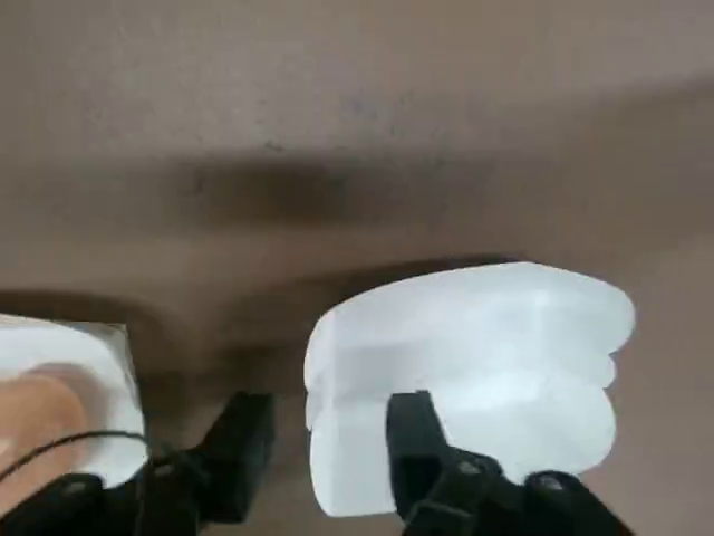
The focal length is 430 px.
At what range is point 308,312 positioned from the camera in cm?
21.1

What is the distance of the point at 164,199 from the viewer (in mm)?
184

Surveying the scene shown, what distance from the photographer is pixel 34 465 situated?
0.166m

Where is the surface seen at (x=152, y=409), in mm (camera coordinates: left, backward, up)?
(101, -209, -67)

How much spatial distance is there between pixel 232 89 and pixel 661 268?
247 mm

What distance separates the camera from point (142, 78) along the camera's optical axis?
0.558 ft

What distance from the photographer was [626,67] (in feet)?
0.685

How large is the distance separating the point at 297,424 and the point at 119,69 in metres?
0.181

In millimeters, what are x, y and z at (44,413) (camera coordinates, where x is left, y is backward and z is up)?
(126, -170, -56)

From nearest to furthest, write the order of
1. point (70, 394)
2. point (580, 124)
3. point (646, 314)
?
point (70, 394) → point (580, 124) → point (646, 314)

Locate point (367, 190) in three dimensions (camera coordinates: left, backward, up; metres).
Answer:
(-0.003, -0.201, 0.038)

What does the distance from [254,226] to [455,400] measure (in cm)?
13.4

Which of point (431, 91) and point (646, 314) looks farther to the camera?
point (646, 314)

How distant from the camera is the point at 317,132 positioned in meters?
0.189

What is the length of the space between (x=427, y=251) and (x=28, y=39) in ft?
0.601

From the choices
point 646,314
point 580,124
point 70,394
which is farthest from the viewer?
point 646,314

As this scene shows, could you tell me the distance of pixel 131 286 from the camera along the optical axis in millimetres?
191

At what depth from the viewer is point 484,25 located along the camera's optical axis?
0.624ft

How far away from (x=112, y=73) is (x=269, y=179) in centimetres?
7.2

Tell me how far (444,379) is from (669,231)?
15.3cm

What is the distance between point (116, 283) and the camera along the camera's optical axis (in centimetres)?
19.0

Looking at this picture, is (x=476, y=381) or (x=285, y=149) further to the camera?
(x=476, y=381)

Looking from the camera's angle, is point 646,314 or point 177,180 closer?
point 177,180
